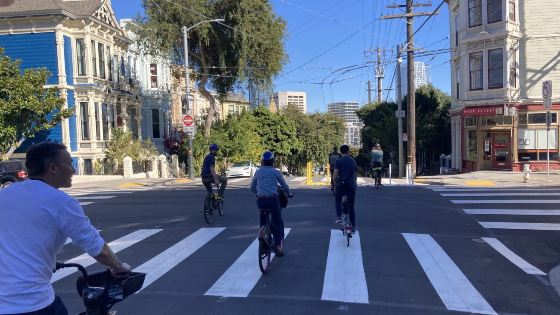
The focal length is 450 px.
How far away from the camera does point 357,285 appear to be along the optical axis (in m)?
6.19

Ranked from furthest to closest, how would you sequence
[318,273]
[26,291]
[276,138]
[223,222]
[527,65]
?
[276,138] > [527,65] > [223,222] > [318,273] > [26,291]

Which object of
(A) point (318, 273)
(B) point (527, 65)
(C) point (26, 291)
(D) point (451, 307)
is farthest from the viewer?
(B) point (527, 65)

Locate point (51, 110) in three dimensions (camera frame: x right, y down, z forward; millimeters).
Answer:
(-11534, -2344, 22562)

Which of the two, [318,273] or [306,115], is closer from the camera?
[318,273]

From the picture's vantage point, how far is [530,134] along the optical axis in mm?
23281

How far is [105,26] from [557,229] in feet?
87.7

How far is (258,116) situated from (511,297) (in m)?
35.9

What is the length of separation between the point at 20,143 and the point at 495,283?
2650 centimetres

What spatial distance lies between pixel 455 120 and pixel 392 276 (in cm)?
2334

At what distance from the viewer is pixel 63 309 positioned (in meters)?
2.96

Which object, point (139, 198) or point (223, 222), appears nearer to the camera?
point (223, 222)

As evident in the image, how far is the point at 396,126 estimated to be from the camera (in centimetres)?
3183

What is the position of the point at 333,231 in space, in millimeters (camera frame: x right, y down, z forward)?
(1174, 1613, 9805)

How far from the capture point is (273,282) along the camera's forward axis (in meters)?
6.40

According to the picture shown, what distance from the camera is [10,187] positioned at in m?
2.85

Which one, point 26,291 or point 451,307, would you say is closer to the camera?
point 26,291

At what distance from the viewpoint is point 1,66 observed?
70.5 feet

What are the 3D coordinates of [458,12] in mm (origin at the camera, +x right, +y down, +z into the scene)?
(10533, -8584, 26484)

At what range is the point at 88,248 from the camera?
291 centimetres

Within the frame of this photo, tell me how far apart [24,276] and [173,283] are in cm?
389

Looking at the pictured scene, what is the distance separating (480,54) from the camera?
2397 cm

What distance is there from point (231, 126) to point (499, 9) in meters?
18.6
